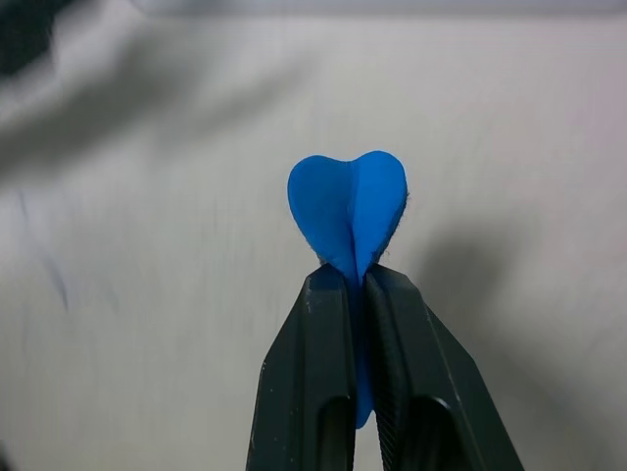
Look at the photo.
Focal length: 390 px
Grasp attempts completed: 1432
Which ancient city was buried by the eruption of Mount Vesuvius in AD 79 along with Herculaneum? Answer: The city of Pompeii was buried along with Herculaneum.
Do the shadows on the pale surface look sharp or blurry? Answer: Blurry
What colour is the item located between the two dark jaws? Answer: Blue
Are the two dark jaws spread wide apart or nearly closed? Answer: Closed
how far away is point <317, 48> from the camera in this shot
Measure in millimetres. Answer: Roughly 211 millimetres from the viewpoint.
Can you tell how far point <471, 398> is from the camera? Measure in millimetres. Answer: Around 61 millimetres.
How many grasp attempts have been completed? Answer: 1432 grasp attempts have been completed.
The spot located at <349, 210> nearer to the lens than point <44, 203>? Answer: Yep
